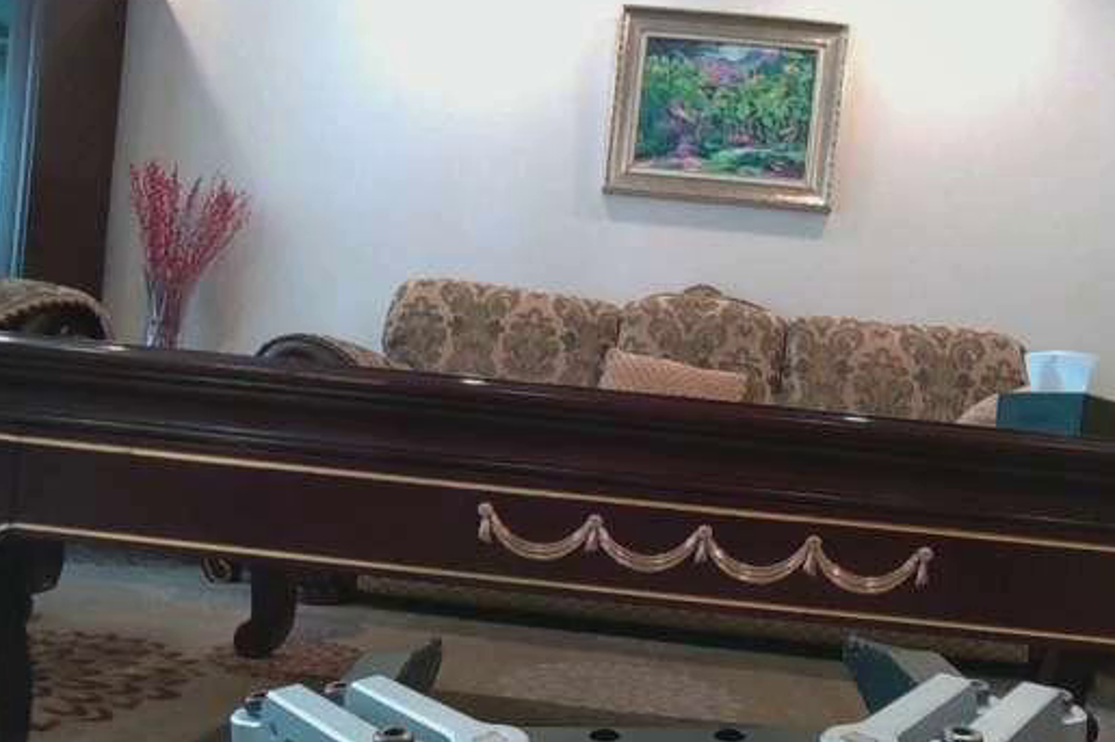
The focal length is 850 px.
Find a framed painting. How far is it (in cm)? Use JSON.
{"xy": [728, 107], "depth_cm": 296.9}
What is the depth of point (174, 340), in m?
2.915
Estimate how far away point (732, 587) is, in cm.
85.5
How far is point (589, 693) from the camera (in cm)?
157.5
